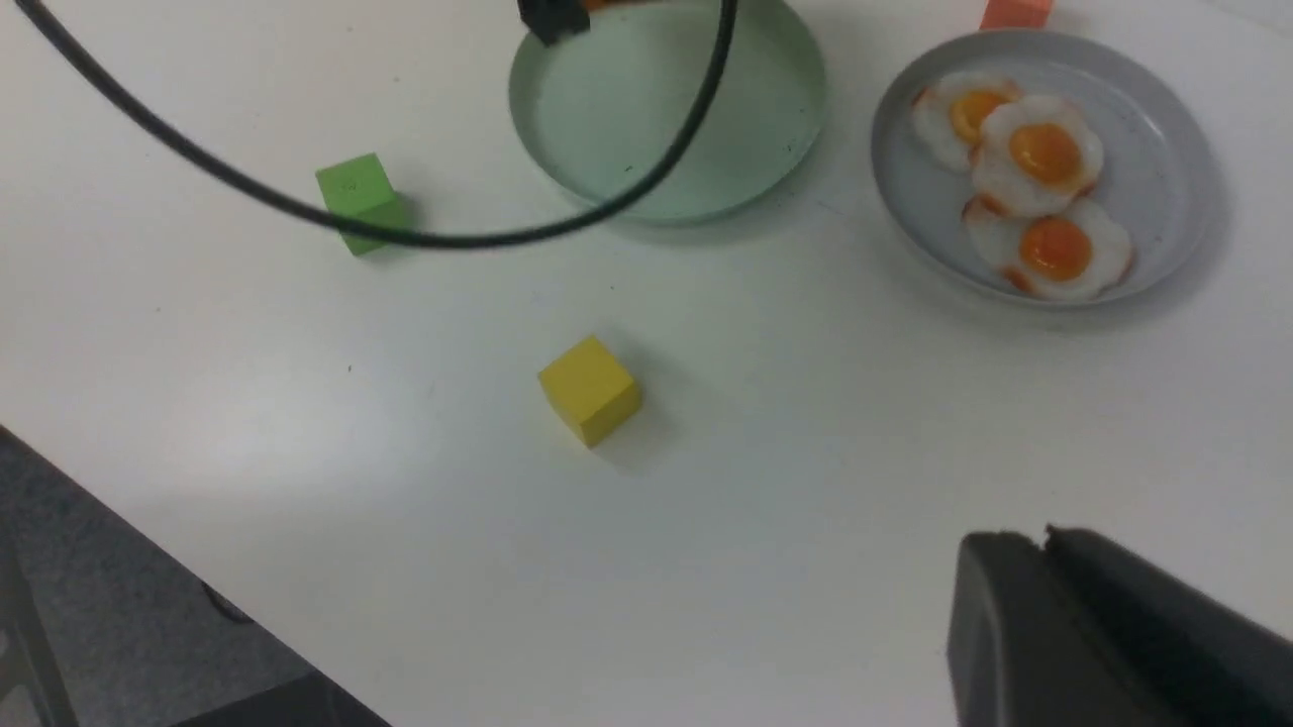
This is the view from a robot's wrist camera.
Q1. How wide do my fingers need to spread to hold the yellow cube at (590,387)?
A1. 4.0 centimeters

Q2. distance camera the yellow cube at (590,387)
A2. 45.2 centimeters

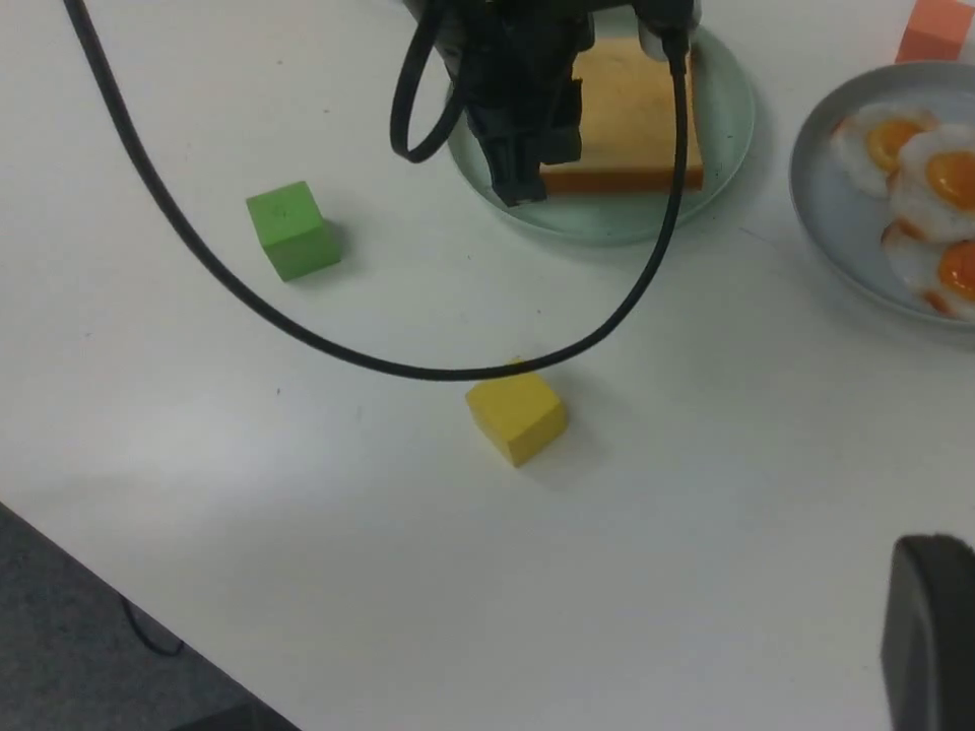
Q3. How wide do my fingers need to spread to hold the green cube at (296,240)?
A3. 3.6 centimeters

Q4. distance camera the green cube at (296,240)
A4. 50.8 centimeters

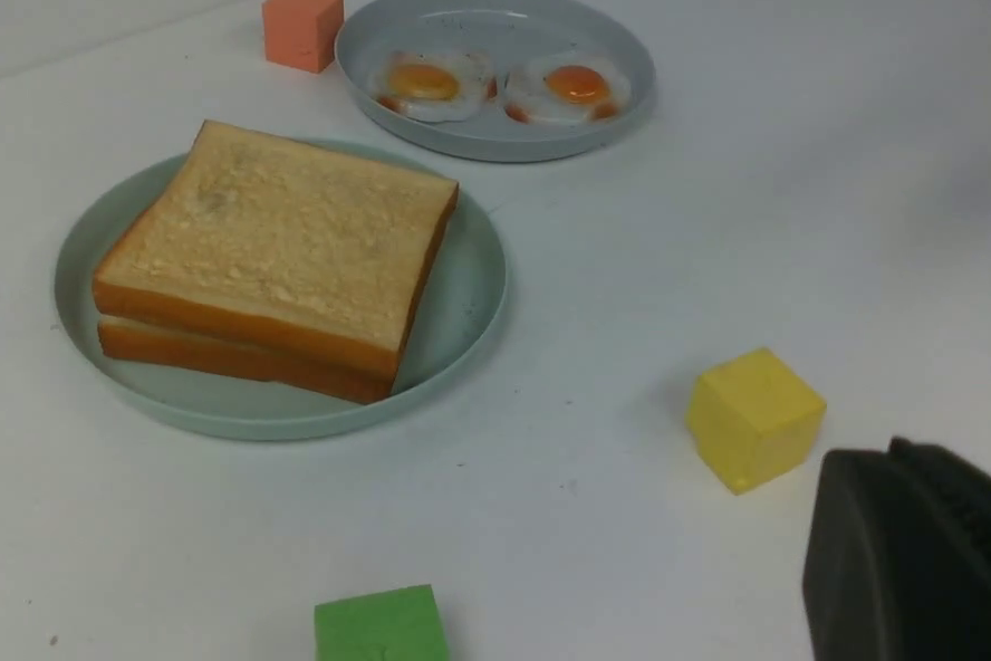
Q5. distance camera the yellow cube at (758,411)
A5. 36.4 centimeters

